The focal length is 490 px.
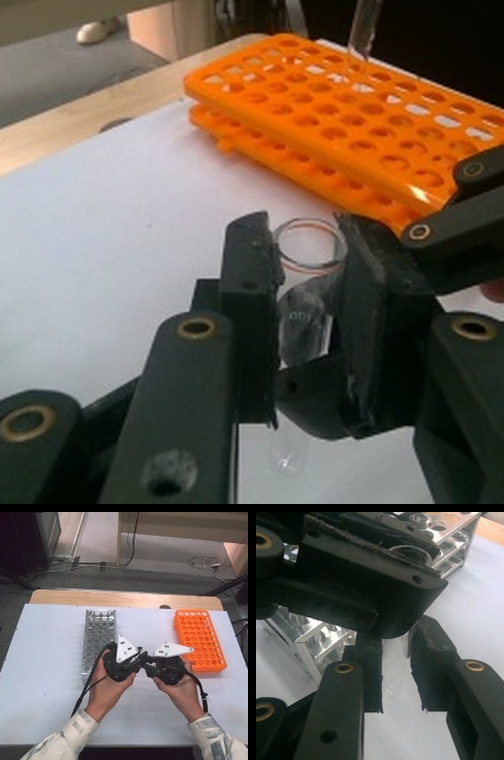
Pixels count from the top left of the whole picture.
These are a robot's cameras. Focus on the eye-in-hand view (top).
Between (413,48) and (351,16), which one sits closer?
(413,48)

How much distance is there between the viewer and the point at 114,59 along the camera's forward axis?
2.116 meters

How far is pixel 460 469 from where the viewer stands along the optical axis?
2.71 inches

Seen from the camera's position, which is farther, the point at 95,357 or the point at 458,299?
the point at 458,299

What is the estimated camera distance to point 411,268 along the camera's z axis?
84mm

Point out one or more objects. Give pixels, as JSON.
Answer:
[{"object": "clear glass tube", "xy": [306, 273]}]

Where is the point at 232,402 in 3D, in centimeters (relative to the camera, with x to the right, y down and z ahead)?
(-0.2, 1.9, 6.0)

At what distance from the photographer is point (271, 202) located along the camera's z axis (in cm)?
33.6

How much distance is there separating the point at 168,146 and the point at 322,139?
0.453 feet

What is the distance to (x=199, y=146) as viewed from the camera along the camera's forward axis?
38.3 cm

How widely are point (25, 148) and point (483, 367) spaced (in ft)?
1.420

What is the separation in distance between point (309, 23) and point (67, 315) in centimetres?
137.2

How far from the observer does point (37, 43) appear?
7.342 ft

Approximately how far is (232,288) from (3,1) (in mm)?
1547

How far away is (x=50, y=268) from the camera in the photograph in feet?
0.956

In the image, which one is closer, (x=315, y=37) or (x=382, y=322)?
(x=382, y=322)

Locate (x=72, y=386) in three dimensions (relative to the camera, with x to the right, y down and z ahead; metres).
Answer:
(-0.088, 0.066, 0.237)

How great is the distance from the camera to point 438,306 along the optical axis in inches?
3.06
